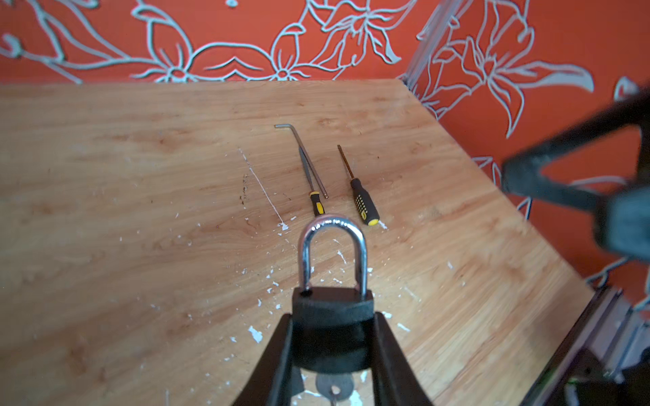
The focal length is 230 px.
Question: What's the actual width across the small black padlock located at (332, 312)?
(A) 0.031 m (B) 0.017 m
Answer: A

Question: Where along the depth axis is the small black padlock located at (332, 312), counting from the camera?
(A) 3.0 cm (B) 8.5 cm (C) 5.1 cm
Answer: B

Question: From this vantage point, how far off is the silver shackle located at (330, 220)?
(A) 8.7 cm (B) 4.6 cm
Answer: A

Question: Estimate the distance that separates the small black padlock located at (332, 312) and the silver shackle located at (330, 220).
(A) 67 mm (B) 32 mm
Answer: B

